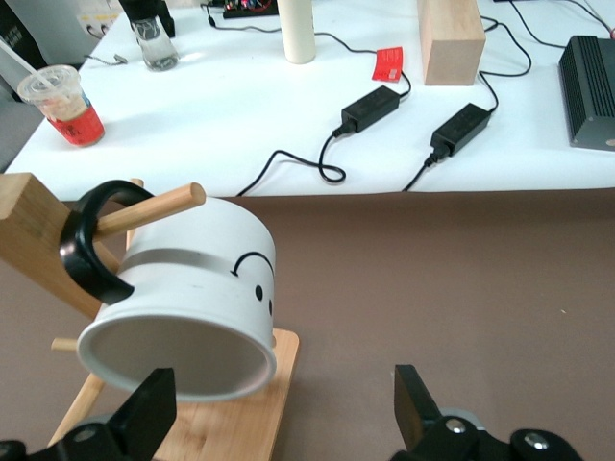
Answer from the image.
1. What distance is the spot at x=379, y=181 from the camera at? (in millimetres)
It's roughly 598 millimetres from the lens.
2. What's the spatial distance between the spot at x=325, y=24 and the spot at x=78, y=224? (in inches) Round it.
Approximately 35 inches.
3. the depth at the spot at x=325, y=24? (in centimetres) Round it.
The spot at x=325, y=24 sits about 89 centimetres away.
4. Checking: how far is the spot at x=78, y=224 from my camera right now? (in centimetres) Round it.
Roughly 16 centimetres from the viewpoint.
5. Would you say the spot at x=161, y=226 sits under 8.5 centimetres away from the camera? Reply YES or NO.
NO
